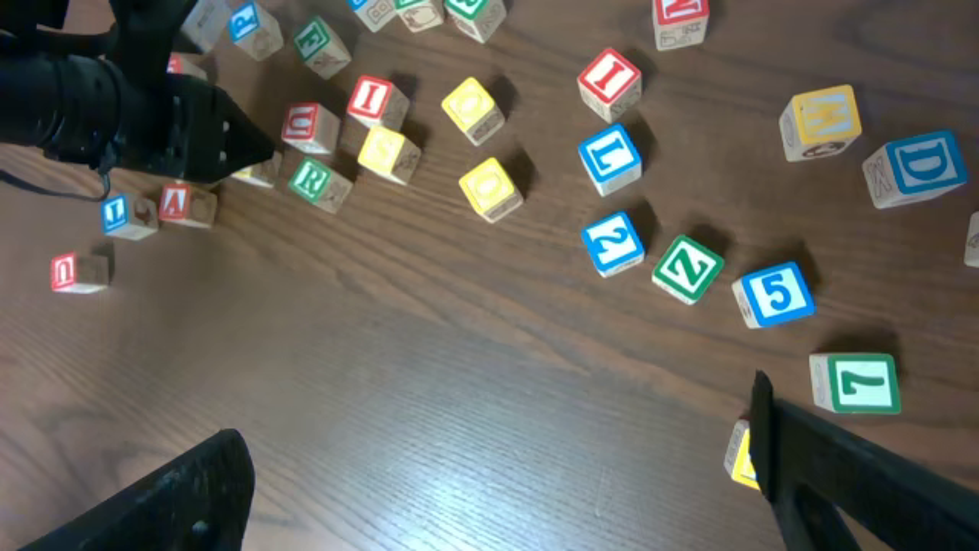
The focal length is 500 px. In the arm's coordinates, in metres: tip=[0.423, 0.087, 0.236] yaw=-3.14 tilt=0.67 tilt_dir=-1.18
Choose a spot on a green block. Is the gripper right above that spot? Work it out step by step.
Green block: pixel (689, 268)
Spot straight below the gripper: (591, 393)
Gap right in the picture ~ 0.061 m
Gap up in the picture ~ 0.074 m
Picture right, in the arm's axes = (cos(yaw), sin(yaw)) = (cos(-3.14), sin(-3.14)) = (-1.000, -0.002)
Picture up, in the arm's axes = (-sin(yaw), cos(yaw)) = (0.002, -1.000)
Move = gap right * picture right + gap up * picture up = 0.061 * (-1.000, -0.002) + 0.074 * (0.002, -1.000) = (-0.061, -0.074) m
Goal = tip + move = (0.423, 0.087) + (-0.061, -0.074) = (0.362, 0.013) m
Distance to move = sqrt((-0.061)**2 + (-0.074)**2) = 0.096 m
Lined up (within 0.02 m)? 0.096 >= 0.02, so no
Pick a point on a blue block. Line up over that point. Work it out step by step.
Blue block: pixel (609, 238)
Spot straight below the gripper: (591, 393)
Gap right in the picture ~ 0.016 m
Gap up in the picture ~ 0.094 m
Picture right, in the arm's axes = (cos(yaw), sin(yaw)) = (cos(-3.14), sin(-3.14)) = (-1.000, -0.002)
Picture up, in the arm's axes = (-sin(yaw), cos(yaw)) = (0.002, -1.000)
Move = gap right * picture right + gap up * picture up = 0.016 * (-1.000, -0.002) + 0.094 * (0.002, -1.000) = (-0.016, -0.094) m
Goal = tip + move = (0.423, 0.087) + (-0.016, -0.094) = (0.407, -0.007) m
Distance to move = sqrt((-0.016)**2 + (-0.094)**2) = 0.095 m
Already lined up (within 0.02 m)? 0.095 >= 0.02, so no
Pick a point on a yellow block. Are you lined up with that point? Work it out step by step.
Yellow block: pixel (467, 104)
Spot straight below the gripper: (591, 393)
Gap right in the picture ~ -0.076 m
Gap up in the picture ~ 0.195 m
Picture right, in the arm's axes = (cos(yaw), sin(yaw)) = (cos(-3.14), sin(-3.14)) = (-1.000, -0.002)
Picture up, in the arm's axes = (-sin(yaw), cos(yaw)) = (0.002, -1.000)
Move = gap right * picture right + gap up * picture up = -0.076 * (-1.000, -0.002) + 0.195 * (0.002, -1.000) = (0.076, -0.195) m
Goal = tip + move = (0.423, 0.087) + (0.076, -0.195) = (0.499, -0.108) m
Distance to move = sqrt(0.076**2 + (-0.195)**2) = 0.209 m
Lined up (within 0.02 m)? 0.209 >= 0.02, so no
